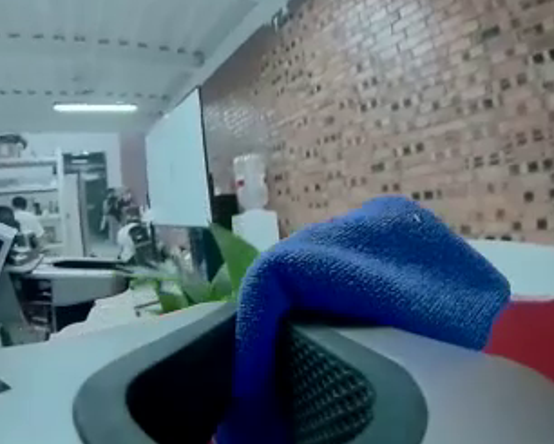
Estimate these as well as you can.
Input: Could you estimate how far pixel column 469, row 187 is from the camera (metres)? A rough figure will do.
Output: approximately 1.27 metres
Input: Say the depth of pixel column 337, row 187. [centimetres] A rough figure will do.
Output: approximately 195 centimetres
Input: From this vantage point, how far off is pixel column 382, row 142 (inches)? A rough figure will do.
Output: approximately 63 inches
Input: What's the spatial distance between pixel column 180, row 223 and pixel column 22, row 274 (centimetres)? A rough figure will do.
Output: approximately 207 centimetres
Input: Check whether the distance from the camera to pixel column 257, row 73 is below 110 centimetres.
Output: no
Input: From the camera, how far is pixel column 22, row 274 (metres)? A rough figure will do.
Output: approximately 0.22 metres
